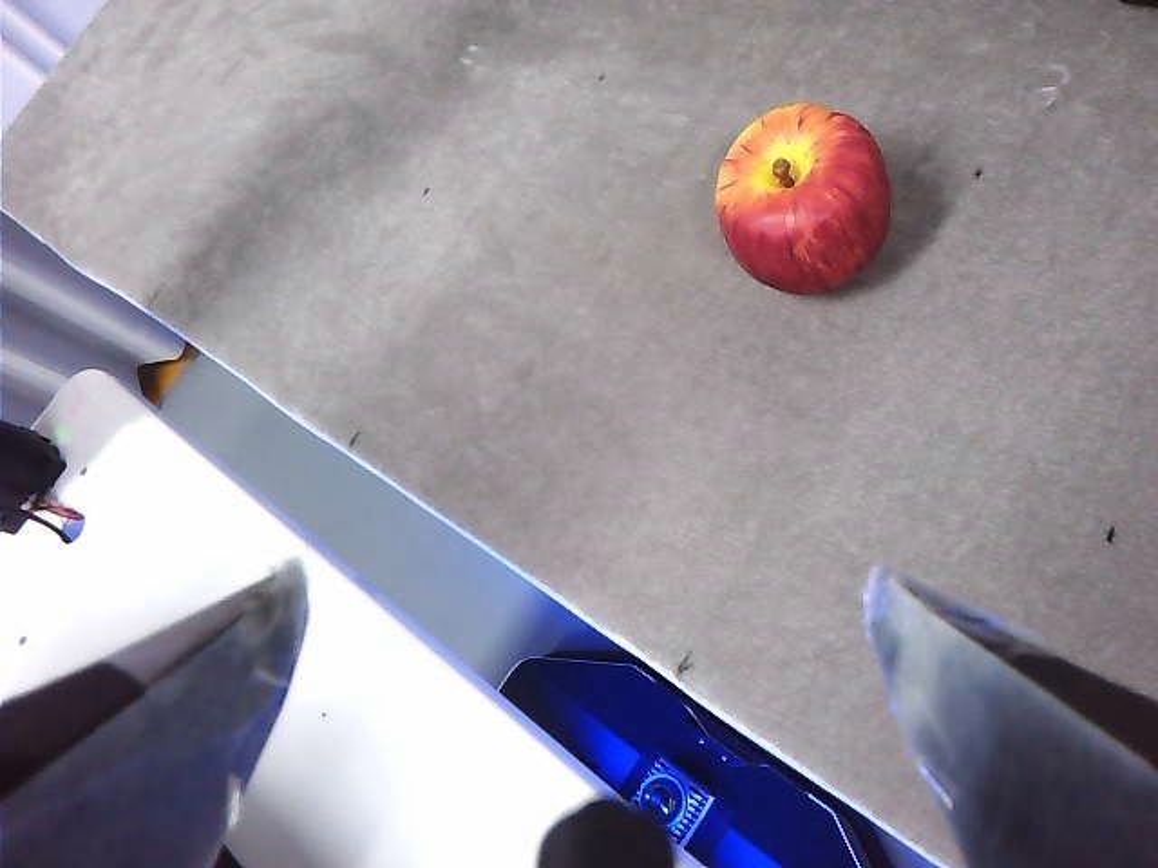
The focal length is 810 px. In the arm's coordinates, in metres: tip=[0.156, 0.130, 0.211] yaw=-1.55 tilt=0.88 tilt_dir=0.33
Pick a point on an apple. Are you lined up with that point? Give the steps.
Apple: at (802, 185)
Going straight down, the gripper lands at: (777, 729)
Gap right in the image ≈ 0.037 m
Gap up in the image ≈ 0.193 m
Image right, in the arm's axes = (cos(yaw), sin(yaw)) = (cos(-1.55), sin(-1.55)) = (0.021, -1.000)
Image up, in the arm's axes = (-sin(yaw), cos(yaw)) = (1.000, 0.021)
Move = gap right × image right + gap up × image up = 0.037 × (0.021, -1.000) + 0.193 × (1.000, 0.021) = (0.194, -0.033) m
Target = tip + move = (0.156, 0.130) + (0.194, -0.033) = (0.350, 0.097) m
Length of the move = √(0.194² + (-0.033)²) = 0.197 m
Lined up (within 0.02 m)? 0.197 ≥ 0.02, so no
